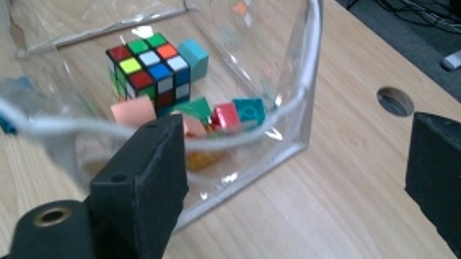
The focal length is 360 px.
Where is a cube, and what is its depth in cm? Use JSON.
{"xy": [191, 49], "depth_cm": 37.5}
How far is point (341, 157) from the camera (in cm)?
37.0
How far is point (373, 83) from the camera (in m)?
0.455
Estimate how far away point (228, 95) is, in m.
0.389
